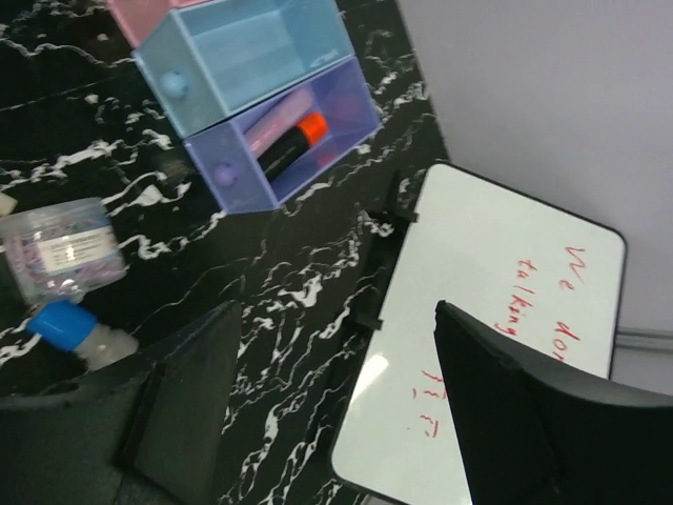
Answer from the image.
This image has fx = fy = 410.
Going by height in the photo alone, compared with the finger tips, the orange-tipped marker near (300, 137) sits higher.
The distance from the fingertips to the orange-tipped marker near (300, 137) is 12 inches.
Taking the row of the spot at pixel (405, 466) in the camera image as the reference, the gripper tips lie above it.
